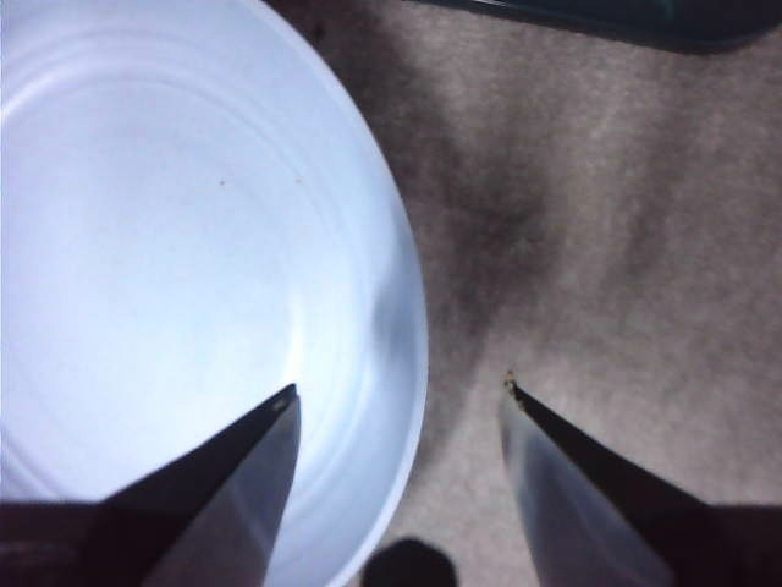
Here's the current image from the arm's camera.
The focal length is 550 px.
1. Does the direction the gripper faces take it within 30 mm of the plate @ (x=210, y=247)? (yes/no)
no
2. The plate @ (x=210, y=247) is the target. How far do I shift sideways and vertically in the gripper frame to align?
It's 5.8 cm left and 2.5 cm up.
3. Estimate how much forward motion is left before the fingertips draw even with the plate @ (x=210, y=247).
It's 5.5 cm.
